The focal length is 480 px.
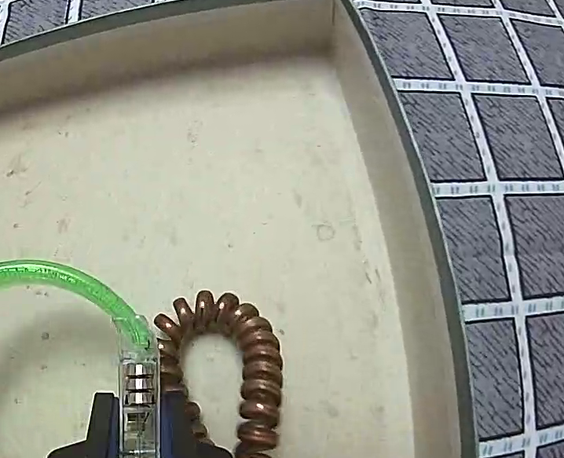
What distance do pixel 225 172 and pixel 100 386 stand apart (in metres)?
0.08

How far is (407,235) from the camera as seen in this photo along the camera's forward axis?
0.14 meters

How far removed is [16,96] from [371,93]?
0.420ft

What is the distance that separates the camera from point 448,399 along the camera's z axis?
117 millimetres

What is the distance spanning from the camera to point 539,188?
165 millimetres

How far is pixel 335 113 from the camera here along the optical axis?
6.67 inches

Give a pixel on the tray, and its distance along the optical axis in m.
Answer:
[70,192], 0.155 m

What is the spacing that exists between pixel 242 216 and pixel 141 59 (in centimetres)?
6.8

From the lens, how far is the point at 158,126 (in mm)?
165

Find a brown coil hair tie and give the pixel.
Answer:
(250,372)

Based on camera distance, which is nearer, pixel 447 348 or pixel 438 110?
pixel 447 348

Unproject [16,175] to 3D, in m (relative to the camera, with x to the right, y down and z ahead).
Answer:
(-0.095, -0.022, 0.157)

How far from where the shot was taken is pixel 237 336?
0.14 metres

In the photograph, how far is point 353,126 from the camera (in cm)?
16.8

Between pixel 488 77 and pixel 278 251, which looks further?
pixel 488 77

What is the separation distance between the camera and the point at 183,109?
0.550ft

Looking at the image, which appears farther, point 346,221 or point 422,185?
point 346,221

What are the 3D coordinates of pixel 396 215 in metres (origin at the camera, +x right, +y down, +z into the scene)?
(0.035, -0.005, 0.145)

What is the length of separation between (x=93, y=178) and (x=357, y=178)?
9.0 centimetres
